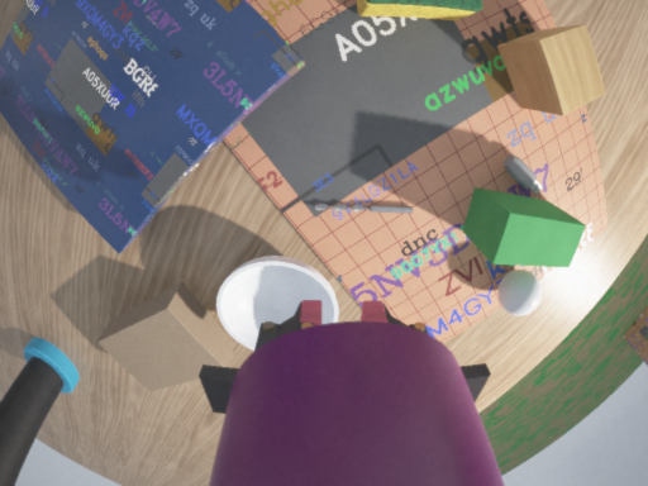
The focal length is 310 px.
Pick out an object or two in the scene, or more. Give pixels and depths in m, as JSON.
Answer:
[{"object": "cube", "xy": [553, 68], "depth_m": 0.123}, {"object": "box", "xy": [167, 339], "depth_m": 0.220}, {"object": "bowl", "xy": [270, 295], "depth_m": 0.236}, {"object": "block", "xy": [522, 229], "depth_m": 0.167}, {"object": "ball", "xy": [519, 292], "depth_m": 0.212}, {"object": "plug", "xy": [522, 174], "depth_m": 0.189}]

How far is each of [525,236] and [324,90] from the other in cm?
15.6

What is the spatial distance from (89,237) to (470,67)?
0.321m

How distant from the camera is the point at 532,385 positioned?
6.217ft

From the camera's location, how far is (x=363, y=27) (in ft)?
0.512

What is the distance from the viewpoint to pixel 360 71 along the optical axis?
16.9 centimetres

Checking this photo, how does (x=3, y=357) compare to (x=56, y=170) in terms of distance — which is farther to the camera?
(x=3, y=357)

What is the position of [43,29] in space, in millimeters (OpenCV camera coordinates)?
(-185, -141, 109)

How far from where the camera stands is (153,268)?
23.0 cm

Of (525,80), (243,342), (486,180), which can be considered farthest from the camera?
(243,342)

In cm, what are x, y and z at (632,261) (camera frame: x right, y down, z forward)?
(214.8, 12.8, 140.5)

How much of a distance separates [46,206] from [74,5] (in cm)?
17.4

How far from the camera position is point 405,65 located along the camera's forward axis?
0.549 ft

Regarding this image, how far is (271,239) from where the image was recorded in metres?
0.222

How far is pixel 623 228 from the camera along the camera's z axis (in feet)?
0.750

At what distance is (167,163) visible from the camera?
0.161m

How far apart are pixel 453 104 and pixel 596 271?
0.858 feet

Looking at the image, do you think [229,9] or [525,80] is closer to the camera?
[229,9]
